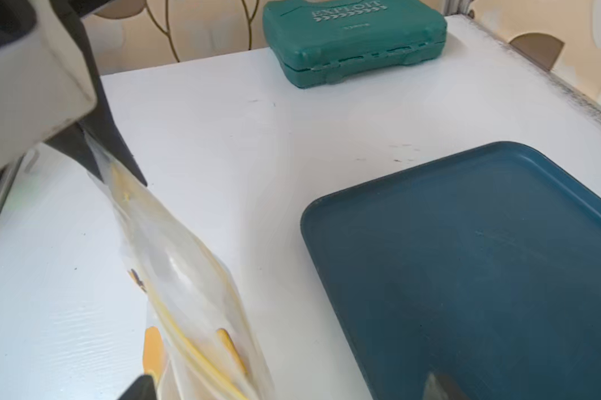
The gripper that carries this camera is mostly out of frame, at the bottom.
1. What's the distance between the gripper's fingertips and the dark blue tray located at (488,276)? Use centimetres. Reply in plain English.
The gap between the jaw tips and the dark blue tray is about 26.7 cm.
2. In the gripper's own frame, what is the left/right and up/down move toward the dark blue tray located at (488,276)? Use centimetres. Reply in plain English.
In the tool frame, pointing the fingers straight at the dark blue tray located at (488,276) calls for a shift of 16.2 cm right and 11.2 cm down.
